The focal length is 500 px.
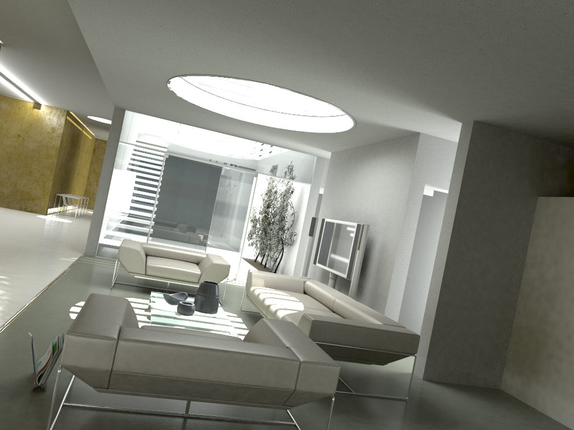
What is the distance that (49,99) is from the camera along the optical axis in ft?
45.2

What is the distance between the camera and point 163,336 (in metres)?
2.67

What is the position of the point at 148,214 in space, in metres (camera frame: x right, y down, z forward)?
(-2.55, -0.02, 9.13)

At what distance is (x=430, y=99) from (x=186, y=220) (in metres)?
5.74

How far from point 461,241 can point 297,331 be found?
2.45 m

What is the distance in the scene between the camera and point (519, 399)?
5025 mm

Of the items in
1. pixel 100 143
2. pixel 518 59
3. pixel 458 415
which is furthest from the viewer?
pixel 100 143

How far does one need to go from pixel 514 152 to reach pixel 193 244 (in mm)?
5957

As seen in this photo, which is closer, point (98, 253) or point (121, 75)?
point (121, 75)

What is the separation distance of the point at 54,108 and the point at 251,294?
12.0 metres

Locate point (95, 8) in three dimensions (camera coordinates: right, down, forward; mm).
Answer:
(-1558, -1676, 4033)

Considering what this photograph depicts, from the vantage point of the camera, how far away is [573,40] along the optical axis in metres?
2.94

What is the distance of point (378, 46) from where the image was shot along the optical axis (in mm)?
3634

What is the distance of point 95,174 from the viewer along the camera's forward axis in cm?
2298

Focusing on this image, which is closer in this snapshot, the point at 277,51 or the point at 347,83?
the point at 277,51

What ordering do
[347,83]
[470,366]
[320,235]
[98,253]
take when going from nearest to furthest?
1. [347,83]
2. [470,366]
3. [320,235]
4. [98,253]

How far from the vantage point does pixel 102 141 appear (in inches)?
906

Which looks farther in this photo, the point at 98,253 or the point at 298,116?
the point at 98,253

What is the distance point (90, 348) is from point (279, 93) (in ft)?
16.0

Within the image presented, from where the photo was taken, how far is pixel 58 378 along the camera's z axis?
2.43 m

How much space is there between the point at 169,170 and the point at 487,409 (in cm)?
665

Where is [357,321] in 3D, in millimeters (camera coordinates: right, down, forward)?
(617, 929, 4324)

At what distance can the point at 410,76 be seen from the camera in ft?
13.6
